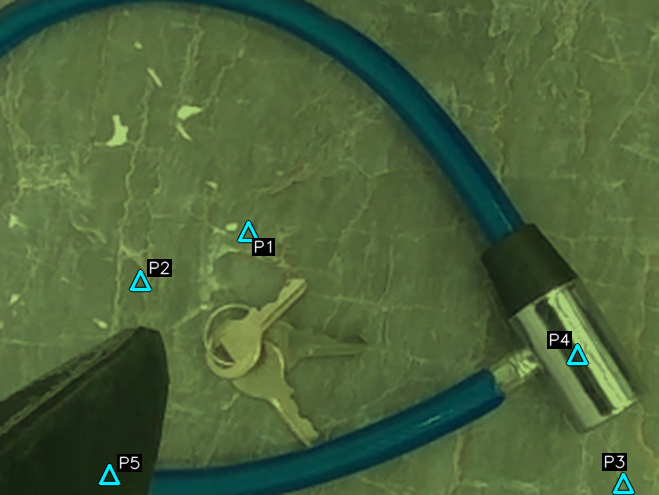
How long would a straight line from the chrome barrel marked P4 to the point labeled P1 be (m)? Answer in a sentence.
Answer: The distance separating the chrome barrel marked P4 and the point labeled P1 is roughly 0.114 meters.
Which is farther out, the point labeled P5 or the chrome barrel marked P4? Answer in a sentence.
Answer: Measured from the camera, the farther of the point labeled P5 and the chrome barrel marked P4 is the chrome barrel marked P4.
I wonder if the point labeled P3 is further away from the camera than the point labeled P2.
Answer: no
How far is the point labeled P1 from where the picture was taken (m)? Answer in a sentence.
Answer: The camera's distance to the point labeled P1 comes out to 0.306 meters.
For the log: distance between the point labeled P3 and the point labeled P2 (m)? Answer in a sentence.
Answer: The distance of the point labeled P3 from the point labeled P2 is about 0.167 meters.
